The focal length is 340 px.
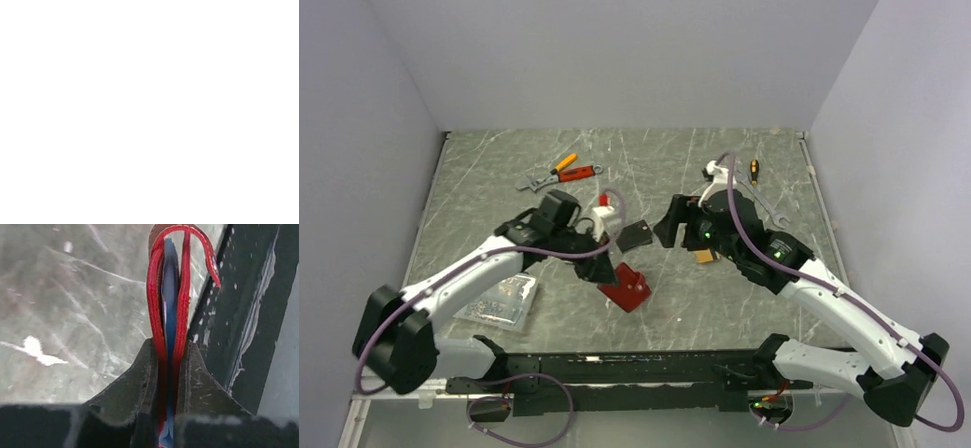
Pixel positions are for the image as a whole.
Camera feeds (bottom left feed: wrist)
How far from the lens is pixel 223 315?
34.9 centimetres

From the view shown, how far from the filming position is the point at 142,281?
0.988 ft

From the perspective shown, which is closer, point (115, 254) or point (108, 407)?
point (108, 407)

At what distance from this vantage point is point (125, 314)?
29.7 centimetres

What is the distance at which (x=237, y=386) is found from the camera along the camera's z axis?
0.364 m

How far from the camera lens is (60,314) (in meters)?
0.269

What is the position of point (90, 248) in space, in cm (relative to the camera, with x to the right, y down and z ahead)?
(-4.8, -7.1, 27.5)

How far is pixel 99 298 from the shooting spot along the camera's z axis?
28.3 centimetres

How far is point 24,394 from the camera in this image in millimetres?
263

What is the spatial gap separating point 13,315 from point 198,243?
0.180 meters

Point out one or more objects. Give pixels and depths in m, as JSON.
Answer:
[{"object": "small red leather-like card holder", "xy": [170, 276], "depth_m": 0.126}]

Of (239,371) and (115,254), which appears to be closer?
(115,254)

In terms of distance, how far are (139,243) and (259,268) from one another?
15.3 cm

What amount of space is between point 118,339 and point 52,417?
0.856 feet

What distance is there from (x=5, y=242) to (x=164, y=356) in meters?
0.181

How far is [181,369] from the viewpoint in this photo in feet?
0.354

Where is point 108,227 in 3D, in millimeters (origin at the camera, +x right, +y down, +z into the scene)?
(-34, -91, 281)

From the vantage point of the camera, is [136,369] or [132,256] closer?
[136,369]
